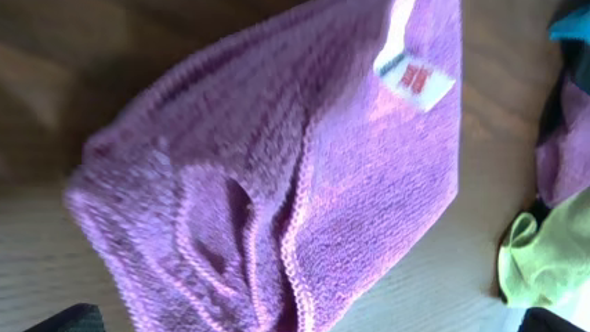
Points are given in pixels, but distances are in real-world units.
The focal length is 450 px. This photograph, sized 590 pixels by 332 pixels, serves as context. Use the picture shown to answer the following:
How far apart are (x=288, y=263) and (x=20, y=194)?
75 mm

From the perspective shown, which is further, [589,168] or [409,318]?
[589,168]

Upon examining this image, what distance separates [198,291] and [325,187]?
0.050m

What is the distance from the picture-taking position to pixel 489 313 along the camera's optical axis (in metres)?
0.441

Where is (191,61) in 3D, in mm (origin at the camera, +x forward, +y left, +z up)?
(131, 30, 30)

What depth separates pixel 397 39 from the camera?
5.41 inches

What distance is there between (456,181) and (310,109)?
0.113 meters

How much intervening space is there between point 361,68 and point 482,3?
185mm

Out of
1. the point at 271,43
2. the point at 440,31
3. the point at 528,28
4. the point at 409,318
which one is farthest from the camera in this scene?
the point at 528,28

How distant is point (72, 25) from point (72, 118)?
2.3 centimetres

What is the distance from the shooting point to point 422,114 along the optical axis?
0.171 m

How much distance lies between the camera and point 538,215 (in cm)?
43.5

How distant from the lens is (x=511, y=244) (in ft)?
1.321

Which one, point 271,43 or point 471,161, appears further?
point 471,161

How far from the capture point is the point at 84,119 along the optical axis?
0.122 metres

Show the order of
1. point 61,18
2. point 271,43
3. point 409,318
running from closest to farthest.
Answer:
1. point 61,18
2. point 271,43
3. point 409,318

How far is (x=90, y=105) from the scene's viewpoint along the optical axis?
12.2 centimetres

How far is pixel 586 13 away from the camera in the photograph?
1.183ft

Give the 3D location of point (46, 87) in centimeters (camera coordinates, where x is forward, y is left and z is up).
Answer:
(11.3, 6.2, 1.9)

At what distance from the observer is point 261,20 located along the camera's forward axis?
0.155 meters

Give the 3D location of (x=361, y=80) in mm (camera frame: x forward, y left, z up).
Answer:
(124, -18, 23)

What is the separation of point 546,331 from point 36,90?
0.125 m
